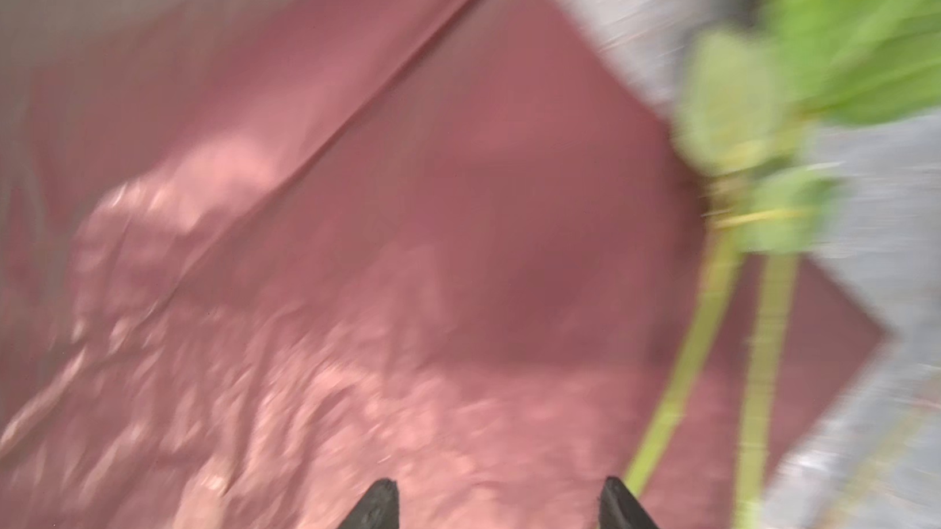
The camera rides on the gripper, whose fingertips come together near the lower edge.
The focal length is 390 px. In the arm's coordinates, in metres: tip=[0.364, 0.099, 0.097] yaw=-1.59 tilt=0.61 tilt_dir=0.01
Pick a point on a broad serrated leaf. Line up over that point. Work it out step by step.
Broad serrated leaf: pixel (732, 103)
Going straight down, the gripper lands at: (497, 429)
Offset right in the picture ~ 0.100 m
Offset up in the picture ~ 0.131 m
Picture right, in the arm's axes = (cos(yaw), sin(yaw)) = (cos(-1.59), sin(-1.59)) = (-0.019, -1.000)
Picture up, in the arm's axes = (-sin(yaw), cos(yaw)) = (1.000, -0.019)
Move = offset right * picture right + offset up * picture up = 0.100 * (-0.019, -1.000) + 0.131 * (1.000, -0.019) = (0.129, -0.102) m
Goal = tip + move = (0.364, 0.099) + (0.129, -0.102) = (0.493, -0.003) m
Length of the move = sqrt(0.129**2 + (-0.102)**2) = 0.164 m
Lined up before moving (within 0.02 m)? 0.164 >= 0.02, so no
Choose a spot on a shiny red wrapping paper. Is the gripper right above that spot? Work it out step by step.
Shiny red wrapping paper: pixel (341, 261)
Going straight down, the gripper lands at: (497, 429)
Offset right in the picture ~ -0.075 m
Offset up in the picture ~ 0.074 m
Picture right, in the arm's axes = (cos(yaw), sin(yaw)) = (cos(-1.59), sin(-1.59)) = (-0.019, -1.000)
Picture up, in the arm's axes = (-sin(yaw), cos(yaw)) = (1.000, -0.019)
Move = offset right * picture right + offset up * picture up = -0.075 * (-0.019, -1.000) + 0.074 * (1.000, -0.019) = (0.075, 0.074) m
Goal = tip + move = (0.364, 0.099) + (0.075, 0.074) = (0.439, 0.173) m
Length of the move = sqrt(0.075**2 + 0.074**2) = 0.105 m
Lined up (within 0.02 m)? 0.105 >= 0.02, so no
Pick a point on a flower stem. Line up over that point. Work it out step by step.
Flower stem: pixel (778, 278)
Going straight down, the gripper lands at: (497, 429)
Offset right in the picture ~ 0.137 m
Offset up in the picture ~ 0.067 m
Picture right, in the arm's axes = (cos(yaw), sin(yaw)) = (cos(-1.59), sin(-1.59)) = (-0.019, -1.000)
Picture up, in the arm's axes = (-sin(yaw), cos(yaw)) = (1.000, -0.019)
Move = offset right * picture right + offset up * picture up = 0.137 * (-0.019, -1.000) + 0.067 * (1.000, -0.019) = (0.064, -0.138) m
Goal = tip + move = (0.364, 0.099) + (0.064, -0.138) = (0.428, -0.039) m
Length of the move = sqrt(0.064**2 + (-0.138)**2) = 0.152 m
Lined up before moving (within 0.02 m)? 0.152 >= 0.02, so no
